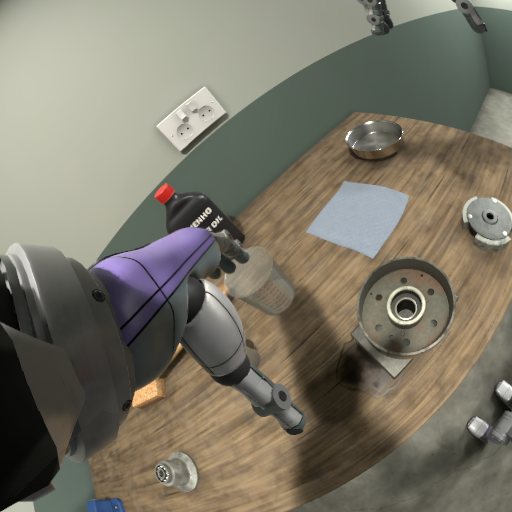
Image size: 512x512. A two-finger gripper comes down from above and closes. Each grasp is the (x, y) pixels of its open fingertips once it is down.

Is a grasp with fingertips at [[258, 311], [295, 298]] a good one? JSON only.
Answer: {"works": false, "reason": "misses"}

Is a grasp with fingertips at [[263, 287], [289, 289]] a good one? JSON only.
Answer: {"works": true}

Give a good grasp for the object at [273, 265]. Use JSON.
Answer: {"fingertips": [[269, 299], [284, 263]]}

